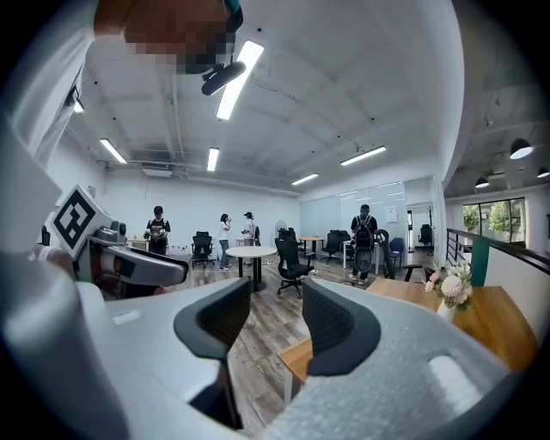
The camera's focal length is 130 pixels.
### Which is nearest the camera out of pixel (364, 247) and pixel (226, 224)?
pixel (364, 247)

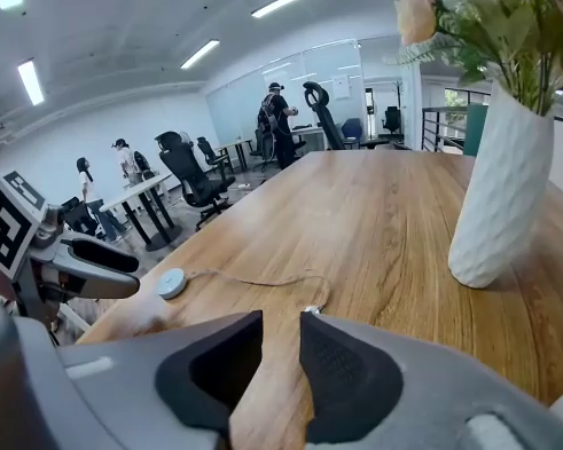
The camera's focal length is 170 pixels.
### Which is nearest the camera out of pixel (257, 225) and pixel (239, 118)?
pixel (257, 225)

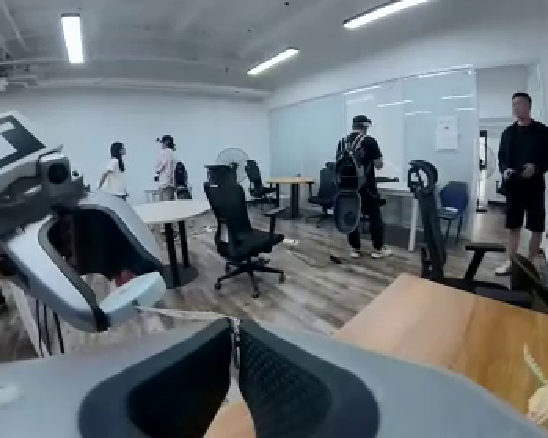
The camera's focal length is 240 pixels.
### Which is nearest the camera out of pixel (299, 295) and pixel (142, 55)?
pixel (299, 295)

